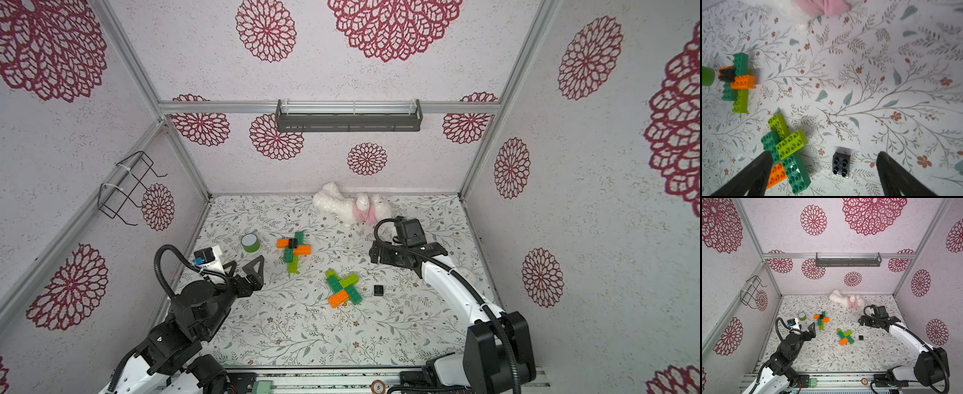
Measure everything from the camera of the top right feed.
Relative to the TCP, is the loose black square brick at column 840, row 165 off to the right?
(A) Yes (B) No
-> A
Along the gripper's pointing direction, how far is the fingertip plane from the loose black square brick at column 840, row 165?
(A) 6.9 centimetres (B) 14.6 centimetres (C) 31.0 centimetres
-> A
